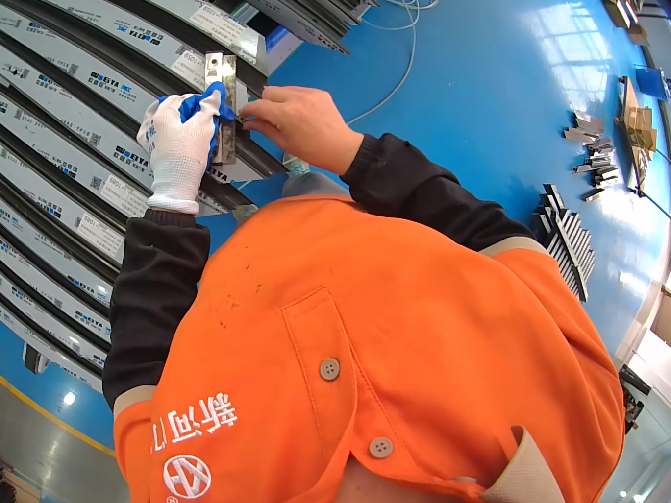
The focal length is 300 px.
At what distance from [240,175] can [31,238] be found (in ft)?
1.087

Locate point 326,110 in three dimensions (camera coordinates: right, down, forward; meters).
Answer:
(-0.005, -0.146, 0.286)

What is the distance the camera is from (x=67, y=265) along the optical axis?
291 mm

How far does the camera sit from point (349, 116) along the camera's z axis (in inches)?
46.56

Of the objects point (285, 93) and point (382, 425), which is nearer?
point (382, 425)

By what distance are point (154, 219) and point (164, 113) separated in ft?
0.345

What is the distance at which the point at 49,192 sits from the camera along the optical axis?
25.8 cm

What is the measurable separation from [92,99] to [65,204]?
14.6 centimetres

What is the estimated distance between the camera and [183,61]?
271mm

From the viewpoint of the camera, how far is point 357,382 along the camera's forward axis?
0.143 m

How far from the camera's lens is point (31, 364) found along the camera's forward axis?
34.5 centimetres

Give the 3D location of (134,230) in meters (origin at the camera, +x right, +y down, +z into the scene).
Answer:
(-0.180, -0.022, 0.227)

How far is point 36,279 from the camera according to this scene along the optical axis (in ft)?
0.920

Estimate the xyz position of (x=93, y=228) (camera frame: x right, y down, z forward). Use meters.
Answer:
(-0.309, -0.036, 0.294)

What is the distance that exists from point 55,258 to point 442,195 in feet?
1.640

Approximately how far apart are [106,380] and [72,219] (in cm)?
22.6

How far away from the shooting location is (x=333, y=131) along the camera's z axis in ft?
0.939

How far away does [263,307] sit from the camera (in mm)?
166

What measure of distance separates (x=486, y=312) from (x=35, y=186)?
516 millimetres
